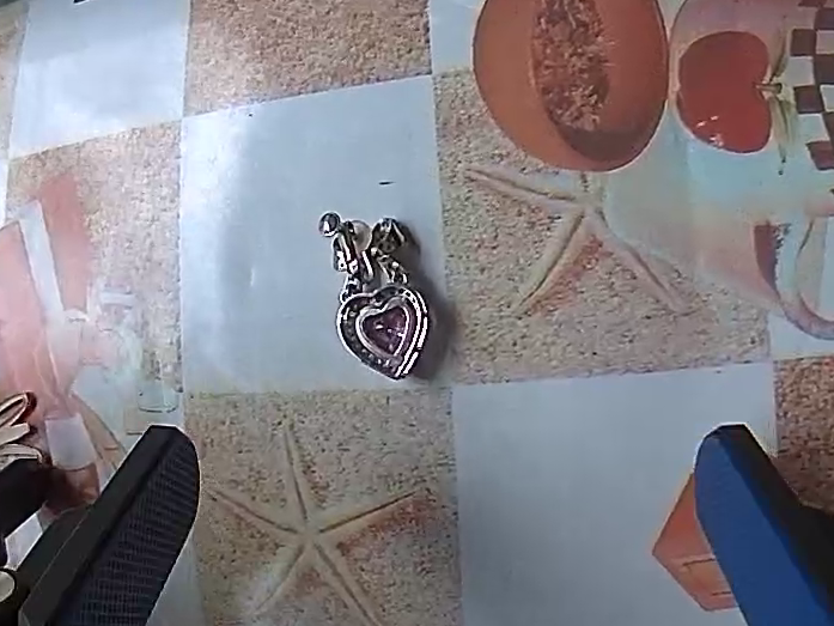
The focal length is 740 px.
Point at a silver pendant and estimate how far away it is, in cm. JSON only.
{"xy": [379, 309], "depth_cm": 14.8}
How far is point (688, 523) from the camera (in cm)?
13.1
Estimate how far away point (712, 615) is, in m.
0.127
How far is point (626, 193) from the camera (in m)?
0.144
